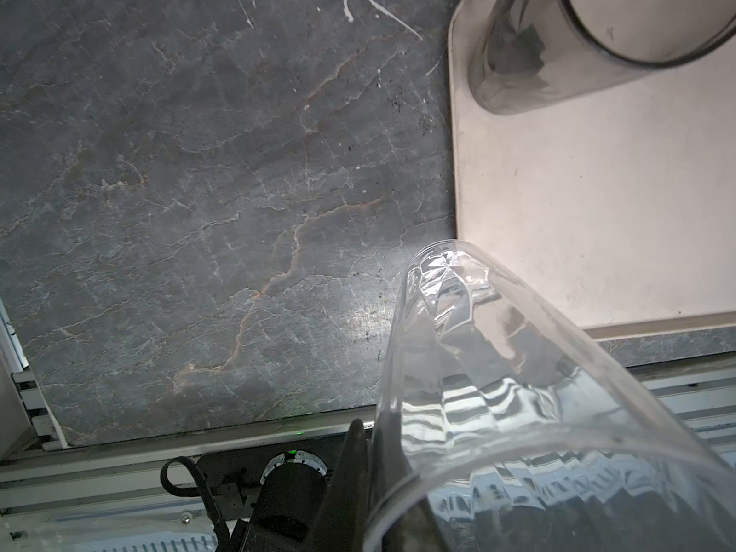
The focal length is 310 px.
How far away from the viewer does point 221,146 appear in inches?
9.95

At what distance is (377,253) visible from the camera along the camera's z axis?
272 mm

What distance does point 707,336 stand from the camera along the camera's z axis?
285 mm

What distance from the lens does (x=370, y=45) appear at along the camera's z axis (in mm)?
231

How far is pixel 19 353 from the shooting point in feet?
1.08

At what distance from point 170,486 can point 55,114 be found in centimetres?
32.0

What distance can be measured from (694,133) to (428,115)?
21.8 centimetres

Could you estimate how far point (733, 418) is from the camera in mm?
305

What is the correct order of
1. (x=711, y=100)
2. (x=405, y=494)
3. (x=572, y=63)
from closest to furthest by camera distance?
(x=405, y=494) < (x=572, y=63) < (x=711, y=100)

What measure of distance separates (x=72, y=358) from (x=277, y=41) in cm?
32.7

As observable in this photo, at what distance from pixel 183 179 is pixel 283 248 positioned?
0.10 m

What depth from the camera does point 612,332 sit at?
0.920 ft

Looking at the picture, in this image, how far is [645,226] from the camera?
0.847 feet

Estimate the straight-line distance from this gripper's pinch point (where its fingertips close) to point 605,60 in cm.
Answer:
14.8

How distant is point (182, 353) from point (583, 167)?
1.272 feet

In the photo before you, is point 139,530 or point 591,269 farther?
point 139,530

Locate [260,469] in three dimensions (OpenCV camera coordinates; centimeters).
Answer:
(-10.7, 18.0, 32.2)

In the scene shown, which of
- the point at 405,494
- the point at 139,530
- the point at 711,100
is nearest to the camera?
the point at 405,494

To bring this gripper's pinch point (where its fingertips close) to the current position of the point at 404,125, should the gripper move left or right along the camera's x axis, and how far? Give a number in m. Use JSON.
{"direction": "right", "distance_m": 0.028}

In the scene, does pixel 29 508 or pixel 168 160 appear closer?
pixel 168 160

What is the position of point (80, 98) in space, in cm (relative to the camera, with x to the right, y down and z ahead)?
(-22.8, -13.2, 24.7)

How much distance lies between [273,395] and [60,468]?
0.773 feet

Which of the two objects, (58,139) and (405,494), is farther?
(58,139)

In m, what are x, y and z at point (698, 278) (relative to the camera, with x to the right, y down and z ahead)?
(0.297, 0.002, 0.268)

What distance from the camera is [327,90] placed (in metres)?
0.24

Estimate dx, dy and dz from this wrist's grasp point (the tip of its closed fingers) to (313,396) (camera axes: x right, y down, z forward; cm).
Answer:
(-5.6, 6.2, 21.3)

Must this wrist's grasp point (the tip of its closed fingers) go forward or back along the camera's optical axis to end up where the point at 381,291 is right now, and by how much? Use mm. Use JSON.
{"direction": "forward", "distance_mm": 185}
